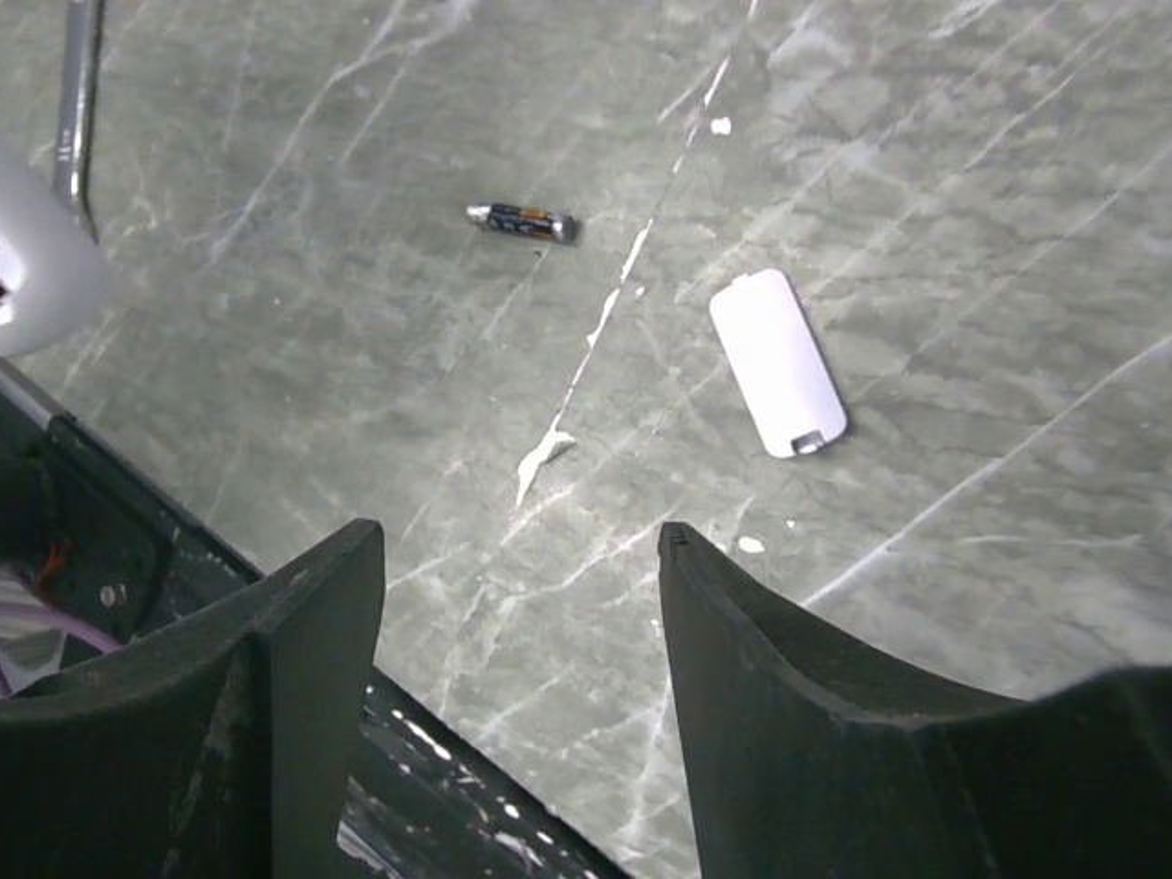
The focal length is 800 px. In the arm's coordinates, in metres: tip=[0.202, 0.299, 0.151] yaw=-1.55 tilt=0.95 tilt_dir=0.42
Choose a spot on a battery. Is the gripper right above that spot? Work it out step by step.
Battery: pixel (502, 218)
Going straight down, the gripper lands at: (726, 481)
Gap right in the image: about -0.081 m
Gap up in the image: about 0.096 m
Image right, in the arm's axes = (cos(yaw), sin(yaw)) = (cos(-1.55), sin(-1.55)) = (0.021, -1.000)
Image up, in the arm's axes = (-sin(yaw), cos(yaw)) = (1.000, 0.021)
Move = gap right * image right + gap up * image up = -0.081 * (0.021, -1.000) + 0.096 * (1.000, 0.021) = (0.094, 0.083) m
Goal = tip + move = (0.202, 0.299) + (0.094, 0.083) = (0.296, 0.382) m
Distance to move = sqrt(0.094^2 + 0.083^2) = 0.125 m
Lined up (within 0.02 m)? 0.125 >= 0.02, so no
